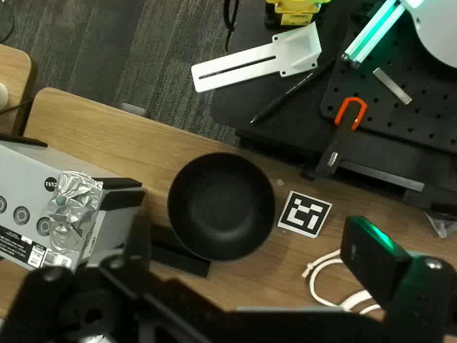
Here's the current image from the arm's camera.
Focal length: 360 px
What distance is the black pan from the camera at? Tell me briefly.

The distance between the lens and the black pan is 613 millimeters.

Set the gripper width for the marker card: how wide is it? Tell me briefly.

To grasp the marker card, the gripper must open about 66 millimeters.

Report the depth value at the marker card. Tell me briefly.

Along the camera's viewing axis, the marker card is 577 millimeters out.

